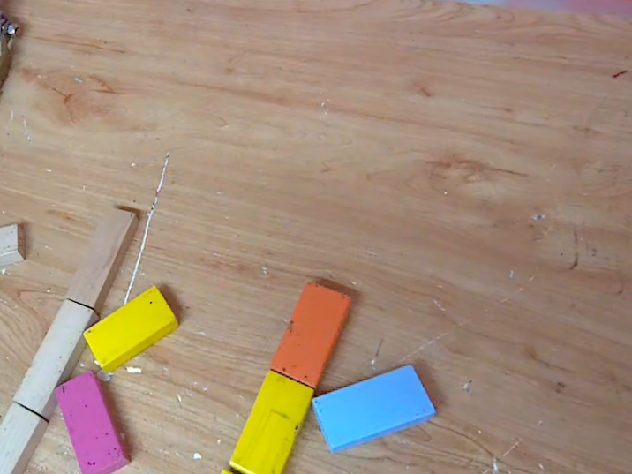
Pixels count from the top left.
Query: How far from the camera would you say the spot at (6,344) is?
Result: 15.2 in
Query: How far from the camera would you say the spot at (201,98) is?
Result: 19.6 in
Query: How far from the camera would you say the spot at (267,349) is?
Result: 15.5 in
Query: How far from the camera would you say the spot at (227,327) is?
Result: 15.7 in
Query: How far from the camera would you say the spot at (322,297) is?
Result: 15.6 in
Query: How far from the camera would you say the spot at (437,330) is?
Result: 15.9 in
